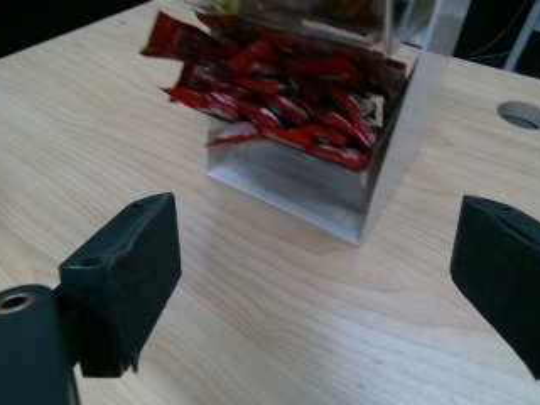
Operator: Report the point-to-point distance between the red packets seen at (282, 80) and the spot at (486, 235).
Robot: 0.141 m.
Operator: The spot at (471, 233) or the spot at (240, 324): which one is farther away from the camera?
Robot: The spot at (240, 324).
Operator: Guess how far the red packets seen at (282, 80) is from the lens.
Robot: 0.197 m.
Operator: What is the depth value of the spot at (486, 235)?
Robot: 0.086 m.
